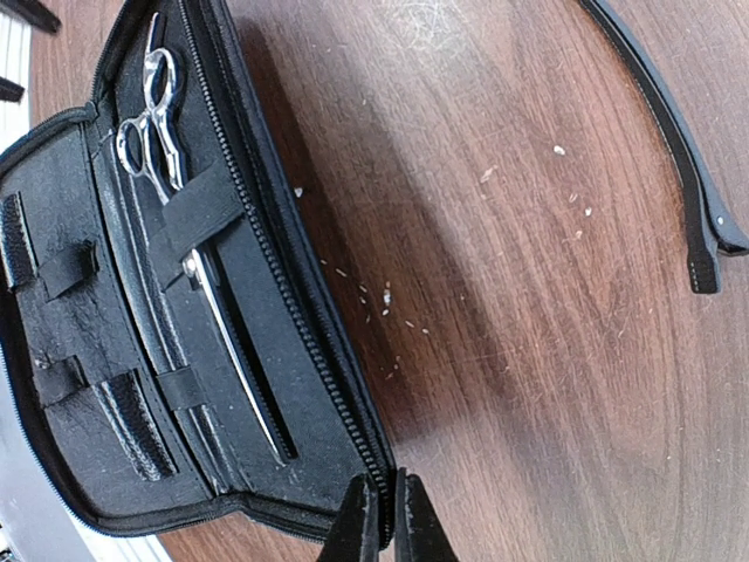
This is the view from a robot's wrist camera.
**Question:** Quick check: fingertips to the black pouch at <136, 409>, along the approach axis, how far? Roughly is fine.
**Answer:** 2 in.

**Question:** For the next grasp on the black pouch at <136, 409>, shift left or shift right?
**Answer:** Left.

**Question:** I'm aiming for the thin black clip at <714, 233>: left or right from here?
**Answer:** Right.

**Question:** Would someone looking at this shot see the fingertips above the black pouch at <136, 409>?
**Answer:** No.

